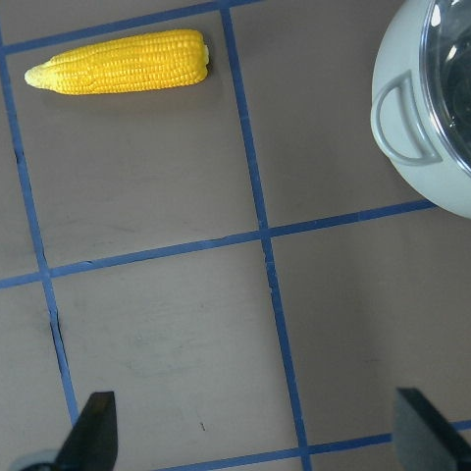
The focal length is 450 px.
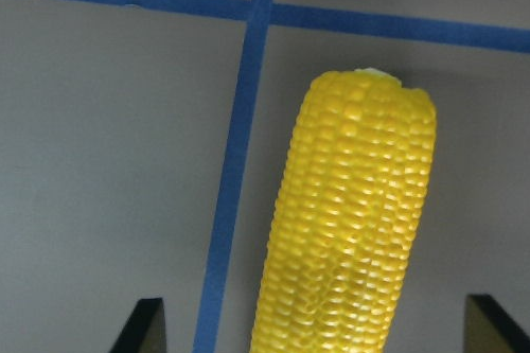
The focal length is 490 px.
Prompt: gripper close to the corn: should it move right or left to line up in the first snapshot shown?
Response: left

